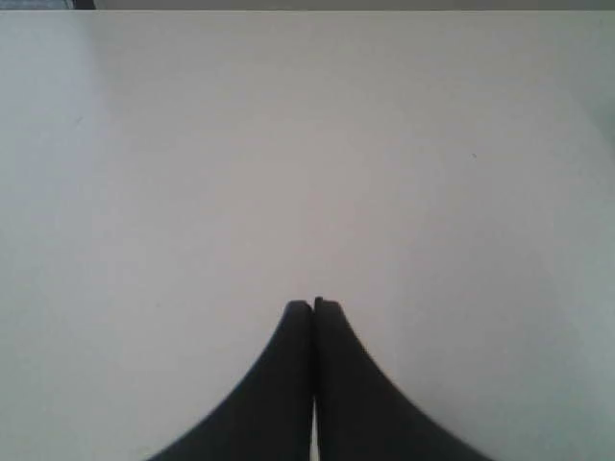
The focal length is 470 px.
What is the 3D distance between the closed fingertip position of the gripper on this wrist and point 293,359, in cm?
3.3

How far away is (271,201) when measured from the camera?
0.35 meters

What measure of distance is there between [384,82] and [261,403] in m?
0.47

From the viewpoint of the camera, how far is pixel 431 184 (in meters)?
0.37

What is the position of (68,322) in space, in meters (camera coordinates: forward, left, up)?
(0.272, 0.135, -0.064)

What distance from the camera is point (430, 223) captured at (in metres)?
0.34

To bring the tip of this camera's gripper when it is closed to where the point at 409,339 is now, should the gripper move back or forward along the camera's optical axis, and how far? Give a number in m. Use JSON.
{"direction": "forward", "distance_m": 0.143}

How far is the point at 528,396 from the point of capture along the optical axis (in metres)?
0.24

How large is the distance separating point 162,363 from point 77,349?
49mm

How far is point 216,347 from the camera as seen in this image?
10.20 inches

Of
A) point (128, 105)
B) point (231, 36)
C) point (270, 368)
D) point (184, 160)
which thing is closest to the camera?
point (270, 368)

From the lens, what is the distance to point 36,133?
0.43 meters

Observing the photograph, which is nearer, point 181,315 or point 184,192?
point 181,315

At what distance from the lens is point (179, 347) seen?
260mm

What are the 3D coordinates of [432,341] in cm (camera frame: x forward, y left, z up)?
(26.2, -7.0, -7.3)

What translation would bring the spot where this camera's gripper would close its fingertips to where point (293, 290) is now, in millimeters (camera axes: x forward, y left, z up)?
(170, 9, -18)

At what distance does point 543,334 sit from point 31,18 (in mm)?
711

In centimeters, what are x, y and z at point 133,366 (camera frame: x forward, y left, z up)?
(25.1, 9.1, -8.3)

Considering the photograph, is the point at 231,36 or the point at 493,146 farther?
the point at 231,36

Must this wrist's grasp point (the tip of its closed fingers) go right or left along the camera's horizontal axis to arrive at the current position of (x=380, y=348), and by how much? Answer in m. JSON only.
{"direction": "right", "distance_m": 0.039}

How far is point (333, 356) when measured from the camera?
0.290ft

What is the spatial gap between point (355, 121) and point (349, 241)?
0.531ft

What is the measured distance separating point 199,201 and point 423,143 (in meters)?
0.20

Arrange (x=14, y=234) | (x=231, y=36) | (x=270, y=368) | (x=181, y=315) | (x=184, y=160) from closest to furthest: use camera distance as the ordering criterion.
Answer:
(x=270, y=368), (x=181, y=315), (x=14, y=234), (x=184, y=160), (x=231, y=36)

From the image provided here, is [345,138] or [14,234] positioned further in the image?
[345,138]

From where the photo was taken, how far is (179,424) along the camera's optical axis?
22.7 cm

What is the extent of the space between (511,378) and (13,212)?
342 millimetres
